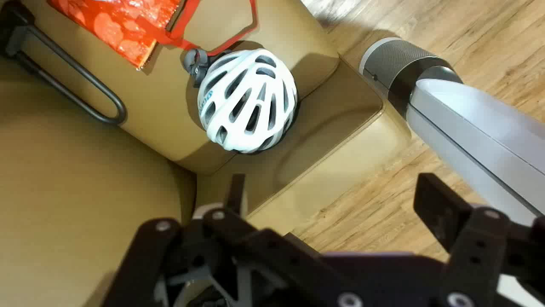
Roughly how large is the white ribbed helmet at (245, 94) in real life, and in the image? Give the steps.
Real size ≈ 20.7 cm
Endpoints: (236, 52), (258, 150)
Size in the image = √((258 − 236)² + (150 − 52)²) = 100 px
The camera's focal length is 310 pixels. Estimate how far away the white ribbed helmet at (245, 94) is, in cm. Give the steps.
Distance = focal length × real size / size in the image = 310 × 20.7 / 100 = 64.2 cm
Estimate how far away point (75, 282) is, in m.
0.515
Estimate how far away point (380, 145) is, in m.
0.545
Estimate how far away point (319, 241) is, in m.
1.443
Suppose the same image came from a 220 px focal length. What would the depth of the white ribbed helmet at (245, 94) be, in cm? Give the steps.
Distance = focal length × real size / size in the image = 220 × 20.7 / 100 = 45.5 cm
